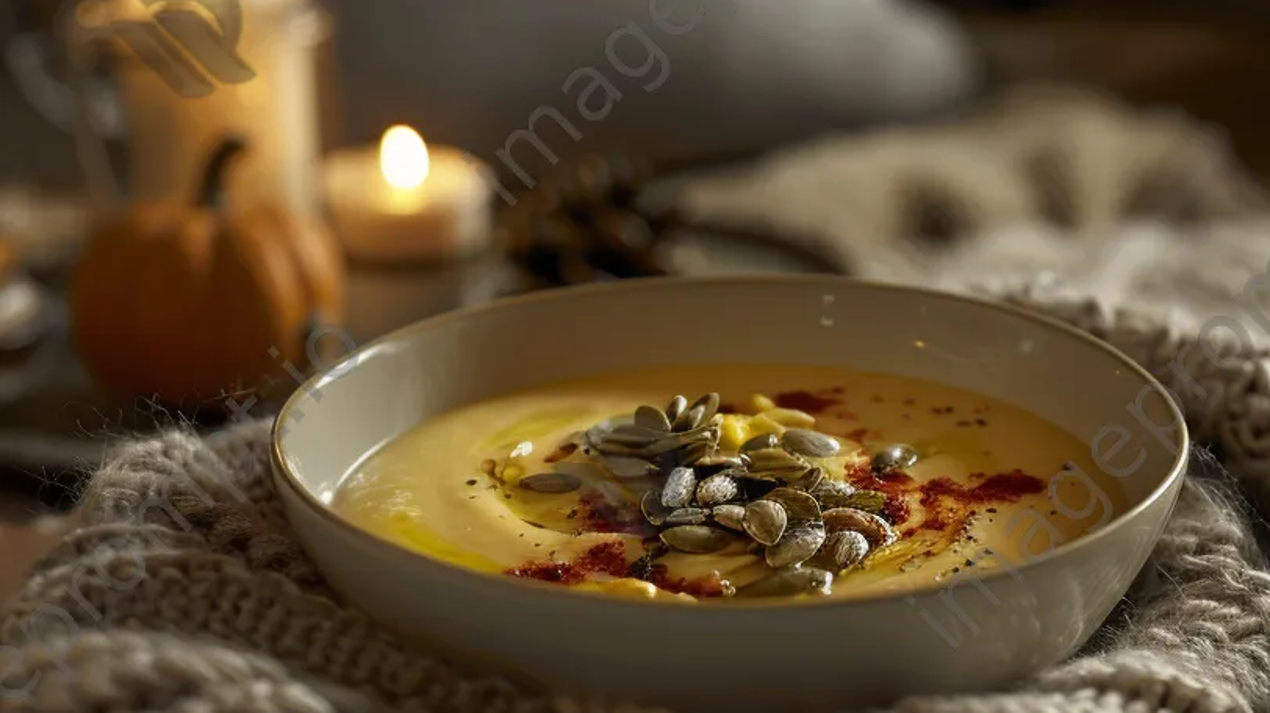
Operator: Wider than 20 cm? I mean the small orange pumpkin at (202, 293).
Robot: Nope
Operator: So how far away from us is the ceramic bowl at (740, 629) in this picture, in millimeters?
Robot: ~579 mm
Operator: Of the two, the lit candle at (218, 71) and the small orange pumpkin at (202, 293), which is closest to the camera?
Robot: The small orange pumpkin
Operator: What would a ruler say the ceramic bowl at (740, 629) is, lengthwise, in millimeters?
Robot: ~188 mm
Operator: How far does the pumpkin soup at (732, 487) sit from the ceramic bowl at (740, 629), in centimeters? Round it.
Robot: ~7 cm
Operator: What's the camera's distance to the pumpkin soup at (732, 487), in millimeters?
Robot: ~646 mm
